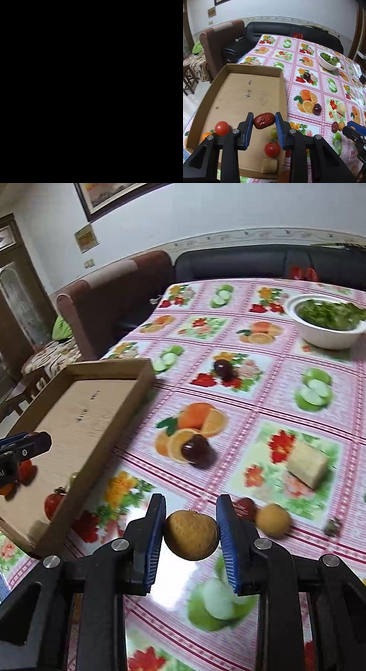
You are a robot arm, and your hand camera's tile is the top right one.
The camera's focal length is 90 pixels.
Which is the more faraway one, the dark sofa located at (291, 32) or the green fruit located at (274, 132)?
The dark sofa.

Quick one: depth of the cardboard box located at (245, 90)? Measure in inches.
9.8 in.

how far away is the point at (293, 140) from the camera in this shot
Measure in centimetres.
6.9 cm.

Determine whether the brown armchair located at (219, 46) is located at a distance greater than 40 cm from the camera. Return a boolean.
True

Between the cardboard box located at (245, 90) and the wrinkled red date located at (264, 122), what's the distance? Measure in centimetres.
16.6 cm.

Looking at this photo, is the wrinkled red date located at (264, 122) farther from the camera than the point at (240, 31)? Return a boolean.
False

